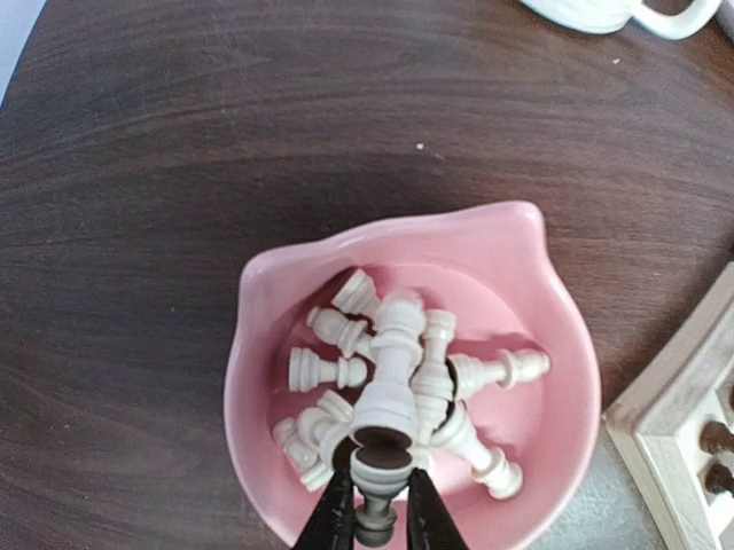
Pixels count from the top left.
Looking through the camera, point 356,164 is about 6.3 inches away.
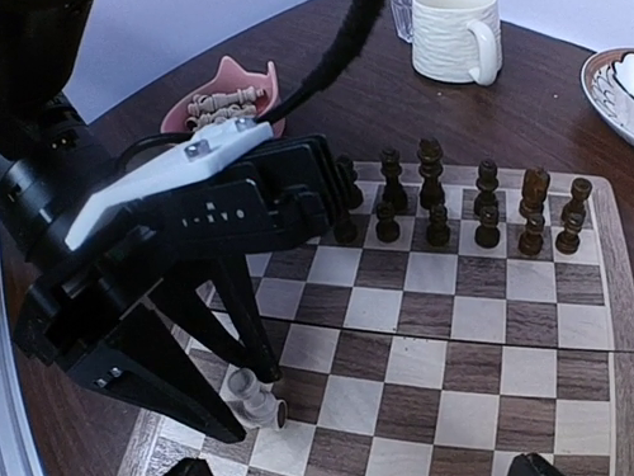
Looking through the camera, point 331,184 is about 4.5 inches away.
